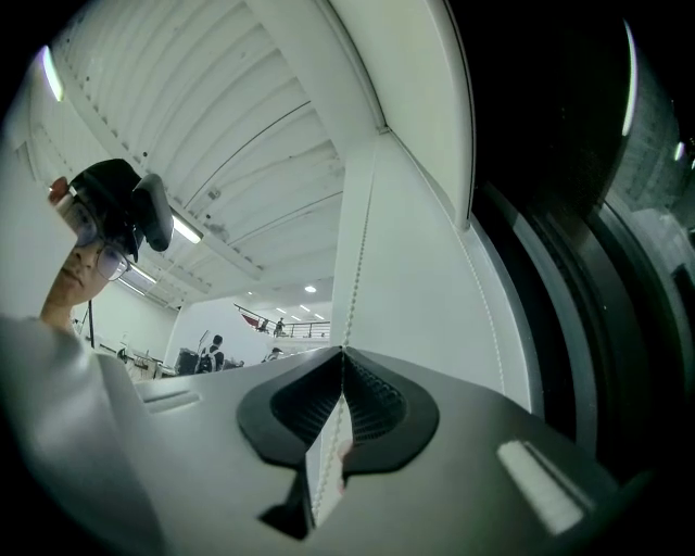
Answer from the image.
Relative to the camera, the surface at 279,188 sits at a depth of 1.2 metres.
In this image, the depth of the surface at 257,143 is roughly 0.9 metres.
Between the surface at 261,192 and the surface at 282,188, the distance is 0.2 metres.
